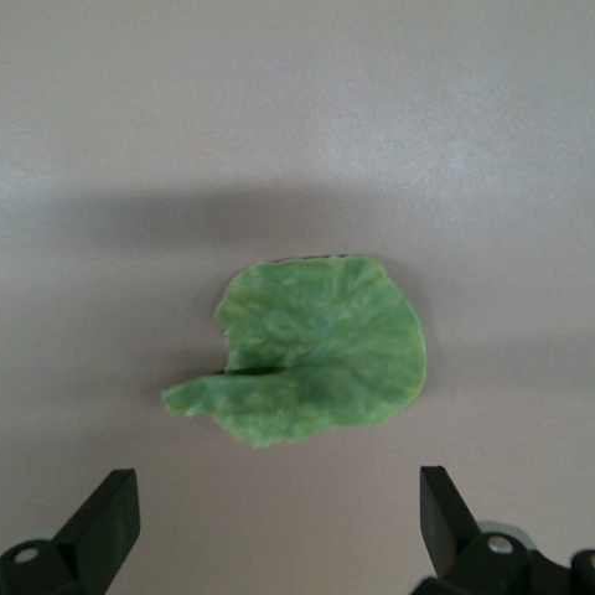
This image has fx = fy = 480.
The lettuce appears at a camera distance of 27.0 centimeters.
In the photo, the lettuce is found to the right of the gripper.
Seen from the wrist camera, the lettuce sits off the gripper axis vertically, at 1.9 centimeters up.
